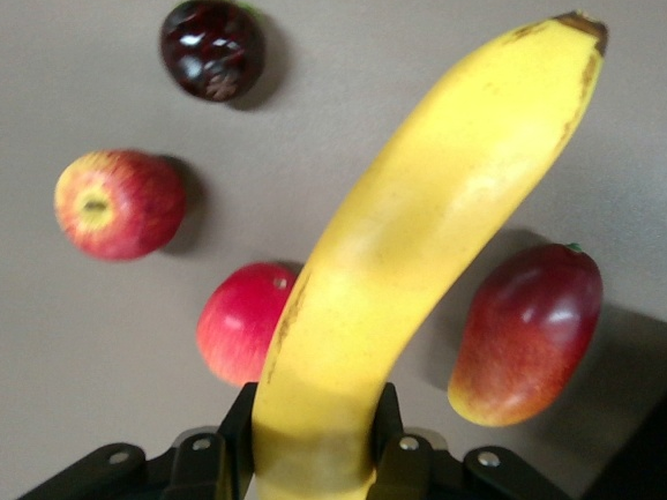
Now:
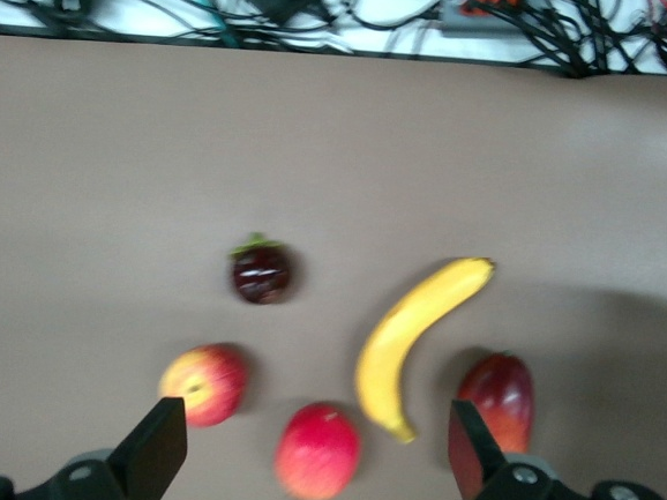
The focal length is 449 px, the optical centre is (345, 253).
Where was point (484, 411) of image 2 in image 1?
[513, 327]
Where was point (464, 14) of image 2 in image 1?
out of view
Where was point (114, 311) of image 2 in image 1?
[20, 81]
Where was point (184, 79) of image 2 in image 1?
out of view
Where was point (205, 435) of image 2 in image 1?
[132, 273]
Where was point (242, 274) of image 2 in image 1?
[180, 40]
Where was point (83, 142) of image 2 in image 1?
out of view
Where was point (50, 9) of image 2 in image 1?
out of view
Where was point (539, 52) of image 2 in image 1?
out of view
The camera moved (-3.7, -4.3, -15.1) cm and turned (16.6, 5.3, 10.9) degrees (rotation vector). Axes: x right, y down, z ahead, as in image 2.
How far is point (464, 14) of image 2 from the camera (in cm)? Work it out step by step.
Match in image 1: out of view, so can't triangulate
Depth by eye ≈ 43.7 cm
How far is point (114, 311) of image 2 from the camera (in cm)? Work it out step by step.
Match in image 1: (20, 81)
Lens distortion: small
With the camera's turn undone = (20, 81) rotated by (-16.6, -5.3, -10.9) degrees = (-46, 279)
Disparity in x = -46 - 114 = -160 px
Pixels from centre = -46 - 345 = -391 px
Depth = (focal length * move right - pixels from centre * move ahead) / disparity = (449 * (-3.7) - (-391) * (-15.1)) / (-160) = (-1661.3 - 5904.1) / (-160) = -7565.4 / (-160) = 47.3 cm
